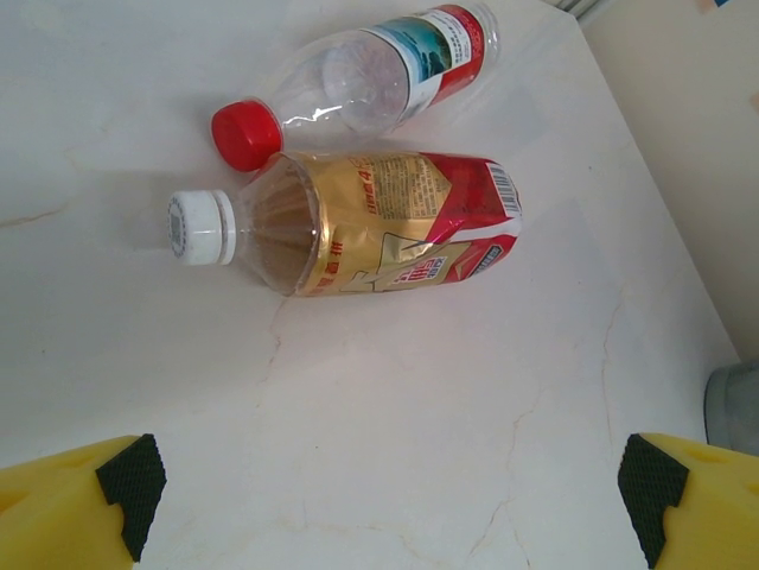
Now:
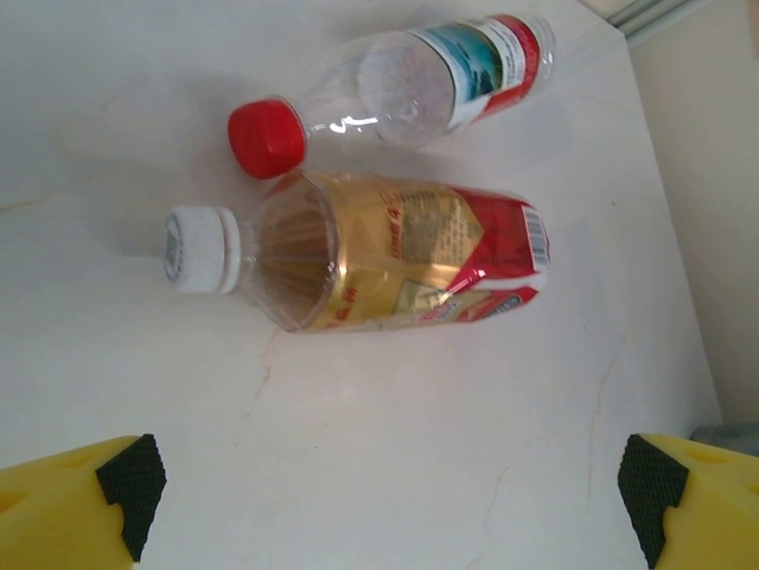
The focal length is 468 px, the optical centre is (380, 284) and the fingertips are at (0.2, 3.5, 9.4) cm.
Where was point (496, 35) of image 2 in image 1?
[438, 20]
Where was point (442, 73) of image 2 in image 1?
[394, 58]
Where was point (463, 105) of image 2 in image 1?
[417, 85]
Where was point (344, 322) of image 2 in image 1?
[336, 276]
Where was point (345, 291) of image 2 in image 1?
[331, 245]
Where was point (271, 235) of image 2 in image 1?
[260, 210]
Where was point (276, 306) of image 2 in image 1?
[274, 273]
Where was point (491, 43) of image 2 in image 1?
[435, 28]
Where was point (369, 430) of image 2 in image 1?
[380, 387]
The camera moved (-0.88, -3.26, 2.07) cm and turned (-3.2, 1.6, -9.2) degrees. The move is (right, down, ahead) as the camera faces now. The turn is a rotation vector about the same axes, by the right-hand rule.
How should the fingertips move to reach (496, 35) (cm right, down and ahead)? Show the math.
Same point in image 1: (438, 20)
Lens distortion: small
Corrected for the turn = (438, 20) rotated by (3.2, -1.6, 9.2) degrees = (471, -2)
Disparity in y = -2 - 35 = -37 px
Pixels from centre = -2 - 284 = -286 px
Depth = (focal length * move down - pixels from centre * move ahead) / disparity = (468 * (-3.26) - (-286) * 2.07) / (-37) = (-1525.68 - (-592.02)) / (-37) = -933.66 / (-37) = 25.2 cm
Right of the camera ≈ 6.3 cm
Down from the camera ≈ -13.6 cm
From the fingertips = (right, down, depth) - fingertips = (6.3, -13.6, 25.2) - (0.2, 3.5, 9.4) = (6.1, -17.1, 15.8) cm
If I closed now, would that point be between the fingertips? no
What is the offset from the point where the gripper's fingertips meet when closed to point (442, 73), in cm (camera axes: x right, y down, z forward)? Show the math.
Same point in image 1: (394, 58)
Lens distortion: small
Corrected for the turn = (394, 58) rotated by (3.2, -1.6, 9.2) degrees = (420, 30)
Disparity in y = 30 - 73 = -43 px
Pixels from centre = 30 - 284 = -254 px
Depth = (focal length * move down - pixels from centre * move ahead) / disparity = (468 * (-3.26) - (-254) * 2.07) / (-43) = (-1525.68 - (-525.78)) / (-43) = -999.9 / (-43) = 23.3 cm
Right of the camera = (x - centre x) * depth / focal length = (442 - 380) * 23.3 / 468 = 3.1 cm
Down from the camera = (y - centre y) * depth / focal length = (73 - 284) * 23.3 / 468 = -10.5 cm
From the fingertips = (right, down, depth) - fingertips = (3.1, -10.5, 23.3) - (0.2, 3.5, 9.4) = (2.9, -14.0, 13.9) cm
If I closed now, would that point be between the fingertips? no
